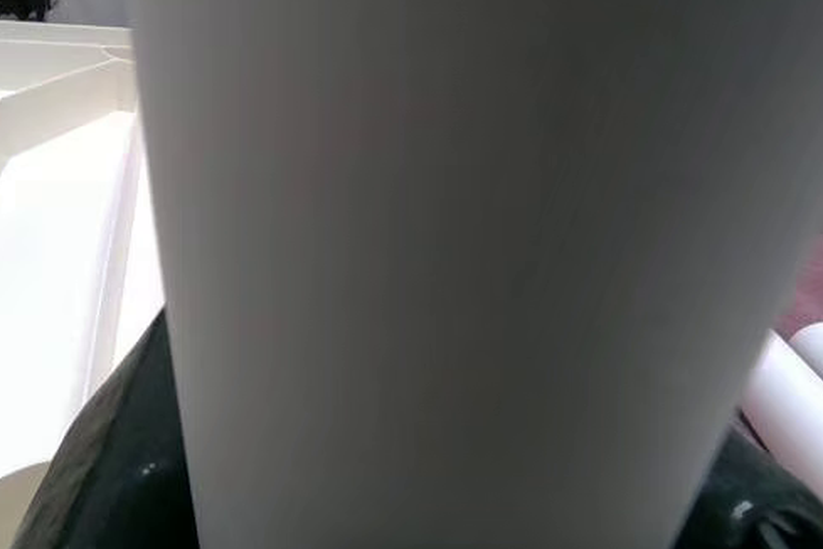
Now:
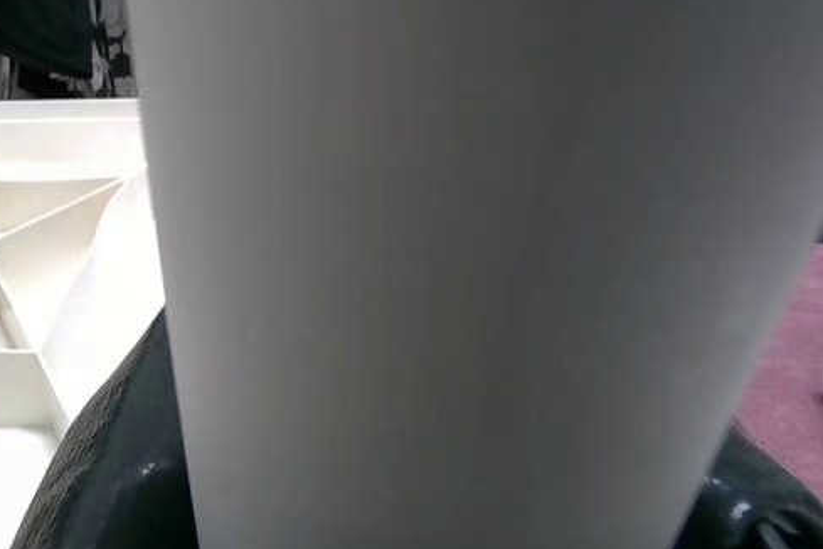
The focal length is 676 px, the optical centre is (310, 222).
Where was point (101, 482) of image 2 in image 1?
on the gripper
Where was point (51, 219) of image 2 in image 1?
out of view
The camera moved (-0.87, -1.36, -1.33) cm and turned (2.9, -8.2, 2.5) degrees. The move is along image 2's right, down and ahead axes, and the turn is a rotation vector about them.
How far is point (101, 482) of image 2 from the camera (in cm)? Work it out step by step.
Same point in image 1: it moves with the camera, so can't triangulate
Depth ≈ 5.5 cm
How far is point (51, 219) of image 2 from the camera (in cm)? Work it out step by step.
Same point in image 1: out of view, so can't triangulate
Depth ≈ 32.4 cm
